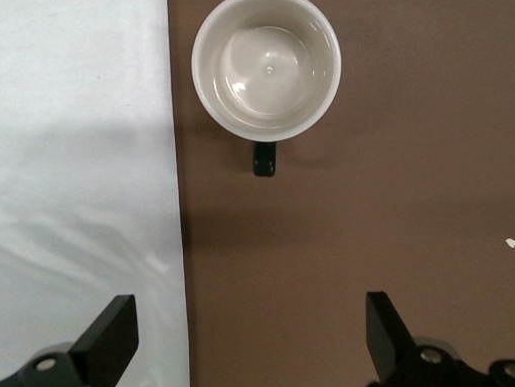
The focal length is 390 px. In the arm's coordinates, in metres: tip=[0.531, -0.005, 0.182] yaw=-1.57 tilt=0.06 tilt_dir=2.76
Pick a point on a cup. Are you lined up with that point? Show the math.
Cup: pixel (266, 63)
Going straight down, the gripper lands at: (268, 187)
Error right in the image ≈ 0.000 m
Error up in the image ≈ 0.108 m
Image right, in the arm's axes = (cos(yaw), sin(yaw)) = (cos(-1.57), sin(-1.57)) = (0.001, -1.000)
Image up, in the arm's axes = (-sin(yaw), cos(yaw)) = (1.000, 0.001)
Move = error right × image right + error up × image up = 0.000 × (0.001, -1.000) + 0.108 × (1.000, 0.001) = (0.108, 0.000) m
New position = tip + move = (0.531, -0.005) + (0.108, 0.000) = (0.639, -0.005) m
Length of the move = √(0.108² + 0.000²) = 0.108 m
Lined up (within 0.02 m)? 0.108 ≥ 0.02, so no
